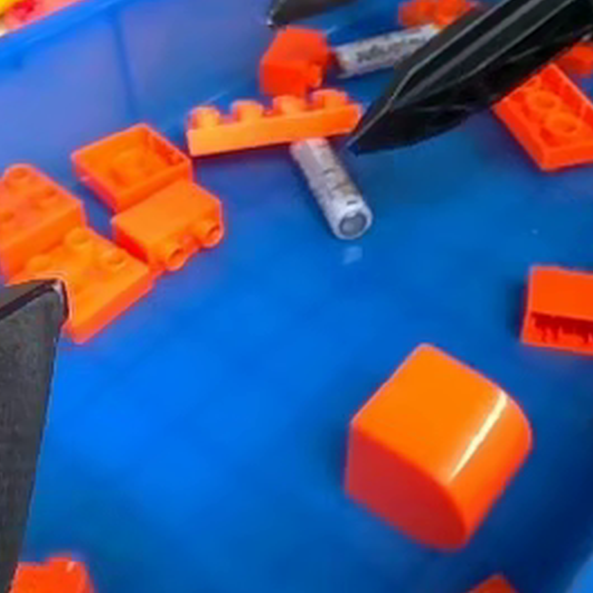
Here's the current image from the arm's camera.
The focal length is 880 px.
To reach the horizontal middle of the picture, the long orange block at pixel <578, 312> must slide left.
toward the rounded orange plastic block at pixel <437, 446>, the camera-relative depth direction for the small silvery cylindrical battery: closer
Since the long orange block at pixel <578, 312> won't move, the rounded orange plastic block at pixel <437, 446> must go to the right in the image to meet it.
If the small silvery cylindrical battery were picked up and set down at the long orange block at pixel <578, 312>, it would have traveled across the image to the right.
